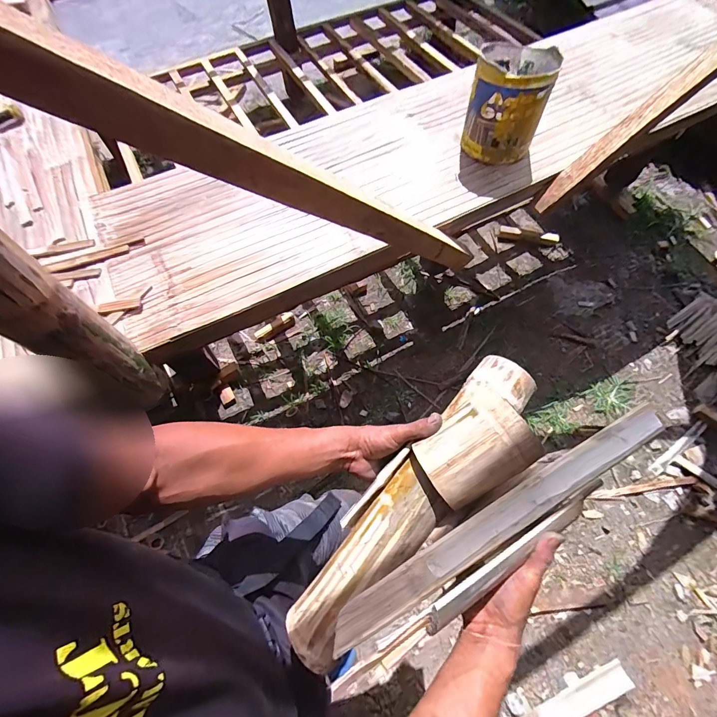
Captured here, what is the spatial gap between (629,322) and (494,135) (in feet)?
4.342

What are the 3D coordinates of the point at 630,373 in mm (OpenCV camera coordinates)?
(1174, 66, 1580)

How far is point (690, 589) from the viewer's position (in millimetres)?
1188

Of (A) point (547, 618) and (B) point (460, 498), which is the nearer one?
(B) point (460, 498)

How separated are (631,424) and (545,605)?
3.383 ft

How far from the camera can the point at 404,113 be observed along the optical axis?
3.403 ft

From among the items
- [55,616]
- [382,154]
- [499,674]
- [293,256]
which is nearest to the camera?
[55,616]

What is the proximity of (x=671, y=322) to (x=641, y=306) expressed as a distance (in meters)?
0.137

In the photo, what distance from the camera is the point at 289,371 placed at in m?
1.622

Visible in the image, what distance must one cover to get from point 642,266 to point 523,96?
5.207 feet

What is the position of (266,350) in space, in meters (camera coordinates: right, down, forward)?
(-0.422, -0.035, 1.681)

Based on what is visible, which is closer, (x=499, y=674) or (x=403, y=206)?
(x=499, y=674)

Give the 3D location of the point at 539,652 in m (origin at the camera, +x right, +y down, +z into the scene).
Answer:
(0.541, 0.877, 1.092)

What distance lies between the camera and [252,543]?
1.777ft

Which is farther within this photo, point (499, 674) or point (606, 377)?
point (606, 377)

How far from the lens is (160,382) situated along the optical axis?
739 millimetres

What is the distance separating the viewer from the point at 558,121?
1021 millimetres

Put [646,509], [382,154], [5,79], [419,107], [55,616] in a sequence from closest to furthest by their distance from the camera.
1. [55,616]
2. [5,79]
3. [382,154]
4. [419,107]
5. [646,509]

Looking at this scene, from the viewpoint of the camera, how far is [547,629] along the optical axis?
112.2 centimetres

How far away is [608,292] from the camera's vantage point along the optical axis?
1.746 m

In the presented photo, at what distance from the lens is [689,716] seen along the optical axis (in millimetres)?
1033

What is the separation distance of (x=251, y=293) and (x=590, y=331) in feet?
5.182

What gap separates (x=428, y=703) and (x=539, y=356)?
1.485 m
